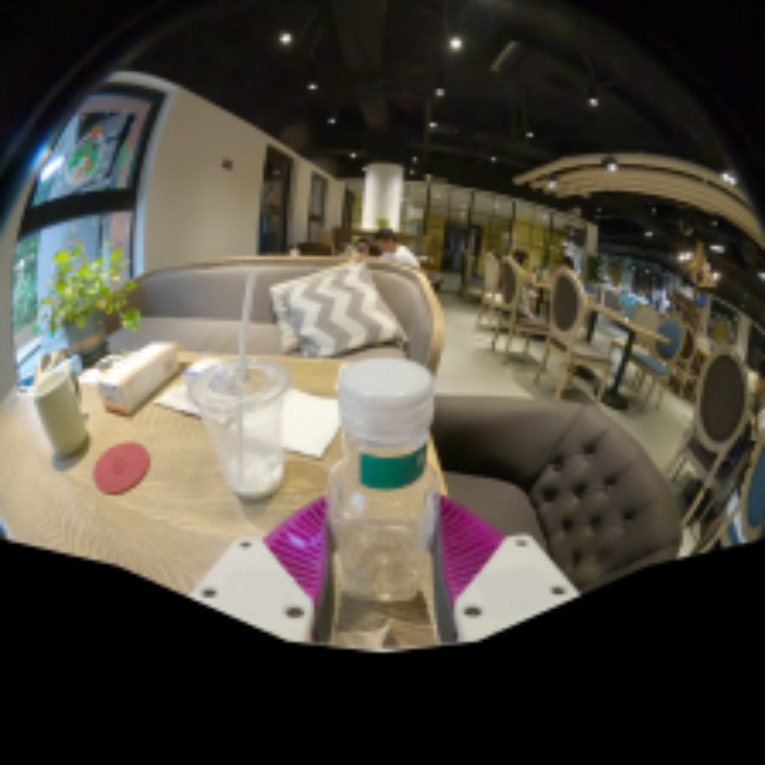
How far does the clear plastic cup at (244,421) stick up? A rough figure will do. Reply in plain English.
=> I'd say 11 cm.
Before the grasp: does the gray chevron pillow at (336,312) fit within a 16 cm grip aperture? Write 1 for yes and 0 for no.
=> 0
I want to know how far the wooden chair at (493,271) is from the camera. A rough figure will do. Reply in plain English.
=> Its depth is about 340 cm.
